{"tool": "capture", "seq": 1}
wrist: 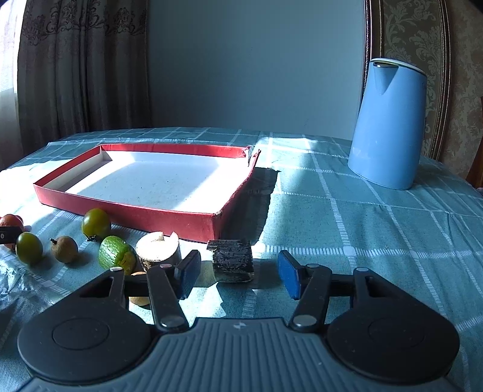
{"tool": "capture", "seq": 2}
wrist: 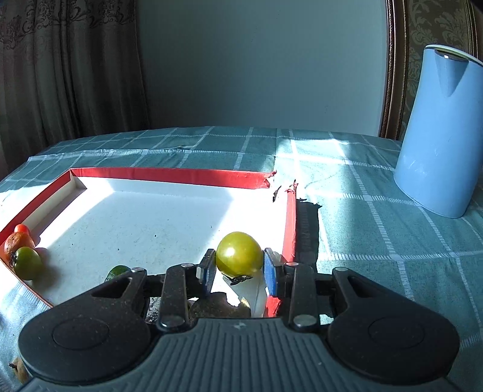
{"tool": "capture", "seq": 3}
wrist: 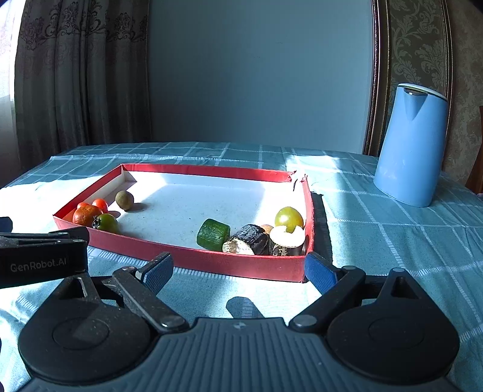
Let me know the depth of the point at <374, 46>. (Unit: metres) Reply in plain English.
The camera is separated from the point at <374, 46> by 0.639 m.
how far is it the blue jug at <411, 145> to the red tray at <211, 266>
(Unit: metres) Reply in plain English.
As the crow flies, the blue jug at <411, 145> to the red tray at <211, 266> is 0.398 m.
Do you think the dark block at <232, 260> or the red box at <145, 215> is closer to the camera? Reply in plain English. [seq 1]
Of the dark block at <232, 260> and the red box at <145, 215>, the camera is closer to the dark block.
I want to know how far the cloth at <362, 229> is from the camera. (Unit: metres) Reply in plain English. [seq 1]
Measured from the camera, the cloth at <362, 229> is 0.234 m away.
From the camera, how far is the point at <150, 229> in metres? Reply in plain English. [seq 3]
From the lens, the point at <150, 229> is about 0.269 m away.
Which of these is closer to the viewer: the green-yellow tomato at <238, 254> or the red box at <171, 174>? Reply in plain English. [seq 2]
Between the green-yellow tomato at <238, 254> and the red box at <171, 174>, the lens is nearest to the green-yellow tomato.
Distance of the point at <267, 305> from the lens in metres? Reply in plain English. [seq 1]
The camera sees the point at <267, 305> at a depth of 0.154 m.
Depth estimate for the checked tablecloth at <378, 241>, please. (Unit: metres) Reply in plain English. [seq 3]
From where the picture was taken, the checked tablecloth at <378, 241> is about 0.252 m away.
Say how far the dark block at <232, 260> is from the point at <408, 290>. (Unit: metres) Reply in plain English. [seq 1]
Going straight from the dark block at <232, 260> to the point at <408, 290> covers 0.165 m.
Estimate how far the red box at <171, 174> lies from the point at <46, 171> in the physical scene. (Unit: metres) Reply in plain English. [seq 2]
From the point at <46, 171> to the red box at <171, 174> it is 0.380 m.
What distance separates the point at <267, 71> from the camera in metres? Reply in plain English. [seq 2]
The distance from the camera to the point at <267, 71> is 0.854 m.
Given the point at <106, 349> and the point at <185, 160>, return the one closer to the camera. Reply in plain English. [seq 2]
Checking the point at <106, 349> against the point at <185, 160>, the one with less depth is the point at <106, 349>.
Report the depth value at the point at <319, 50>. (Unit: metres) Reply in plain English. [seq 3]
From the lens, the point at <319, 50> is about 0.826 m away.
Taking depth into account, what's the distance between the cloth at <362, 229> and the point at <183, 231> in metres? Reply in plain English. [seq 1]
The vector from the cloth at <362, 229> to the point at <183, 231> has a length of 0.198 m.
